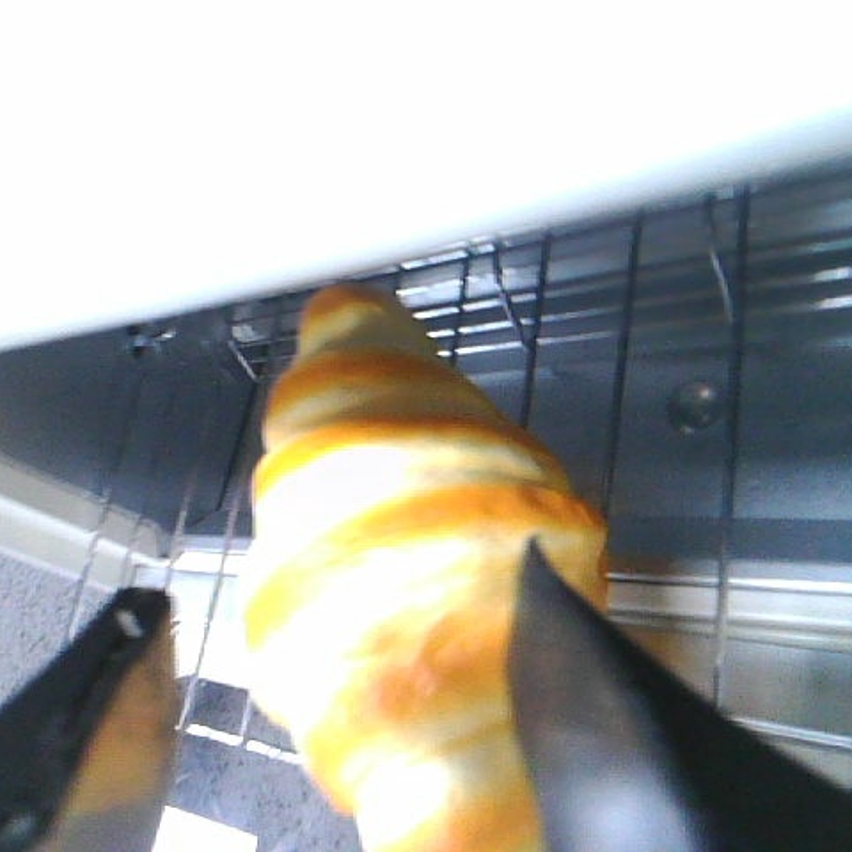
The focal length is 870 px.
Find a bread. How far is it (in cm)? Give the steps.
Position in the image: (402, 496)
Opposite edges: (251, 558), (604, 590)
Apparent size = √((604 - 251)² + (590 - 558)²) = 354 px
Actual size ≈ 6.9 cm
Distance = focal length × actual size / apparent size = 870 × 6.9 / 354 = 17.0 cm
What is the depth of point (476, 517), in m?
0.15
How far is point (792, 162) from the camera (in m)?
0.06
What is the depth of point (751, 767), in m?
0.07
